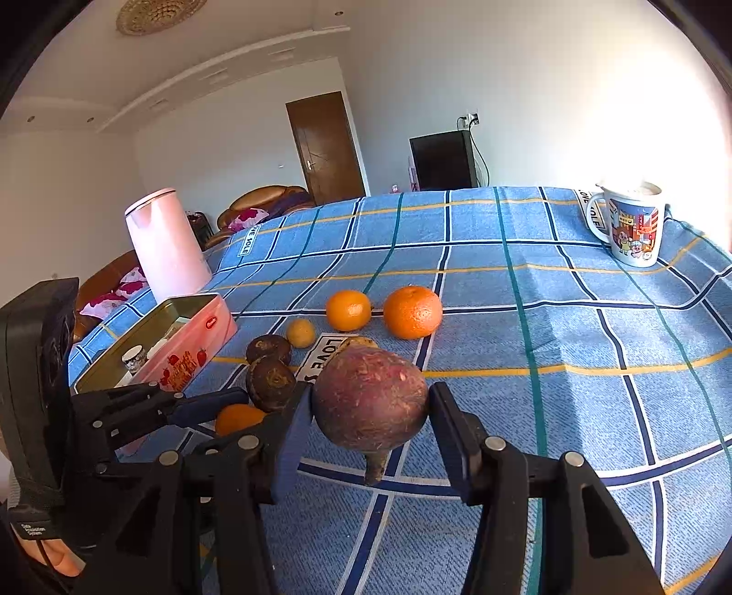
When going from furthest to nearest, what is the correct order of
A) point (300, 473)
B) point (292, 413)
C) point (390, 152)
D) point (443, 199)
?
point (390, 152)
point (443, 199)
point (300, 473)
point (292, 413)

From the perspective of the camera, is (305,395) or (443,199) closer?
(305,395)

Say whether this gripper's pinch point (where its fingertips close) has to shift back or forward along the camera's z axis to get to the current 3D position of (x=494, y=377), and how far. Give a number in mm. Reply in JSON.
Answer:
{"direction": "forward", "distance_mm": 36}

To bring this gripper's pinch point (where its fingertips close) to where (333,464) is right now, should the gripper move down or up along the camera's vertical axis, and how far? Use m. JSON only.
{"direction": "down", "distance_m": 0.047}

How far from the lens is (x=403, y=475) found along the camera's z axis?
127 mm

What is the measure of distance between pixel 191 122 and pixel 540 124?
14.933ft

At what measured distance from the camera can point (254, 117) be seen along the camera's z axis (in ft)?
10.533

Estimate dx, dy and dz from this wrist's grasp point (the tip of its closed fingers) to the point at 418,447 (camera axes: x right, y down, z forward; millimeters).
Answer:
(26, 36, 11)

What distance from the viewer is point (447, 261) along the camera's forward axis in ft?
1.058

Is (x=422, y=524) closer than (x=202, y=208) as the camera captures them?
Yes

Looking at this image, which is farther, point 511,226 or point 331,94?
point 331,94

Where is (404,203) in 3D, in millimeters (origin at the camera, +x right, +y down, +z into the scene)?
(56, -178, 423)

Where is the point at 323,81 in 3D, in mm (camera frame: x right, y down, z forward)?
(-724, -3653, 3215)

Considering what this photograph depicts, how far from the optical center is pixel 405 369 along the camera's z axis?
106 millimetres

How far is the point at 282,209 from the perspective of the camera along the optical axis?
3.315 m

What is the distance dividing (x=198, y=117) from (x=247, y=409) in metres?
4.841

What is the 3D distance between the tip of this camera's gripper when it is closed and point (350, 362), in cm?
2.8

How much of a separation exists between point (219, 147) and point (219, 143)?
0.229ft

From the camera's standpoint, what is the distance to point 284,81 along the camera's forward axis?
3.047 meters

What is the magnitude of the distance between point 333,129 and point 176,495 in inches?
186.70

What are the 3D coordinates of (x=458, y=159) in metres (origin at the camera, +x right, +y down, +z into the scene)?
(0.528, -0.920, 1.426)

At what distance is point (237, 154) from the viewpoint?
340.6cm

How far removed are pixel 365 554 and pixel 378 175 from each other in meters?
4.084

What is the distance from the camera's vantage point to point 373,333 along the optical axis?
0.239 m

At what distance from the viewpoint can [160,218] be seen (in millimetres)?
381

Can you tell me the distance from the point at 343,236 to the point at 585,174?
1.120 meters

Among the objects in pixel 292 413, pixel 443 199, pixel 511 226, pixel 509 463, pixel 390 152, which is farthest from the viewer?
pixel 390 152
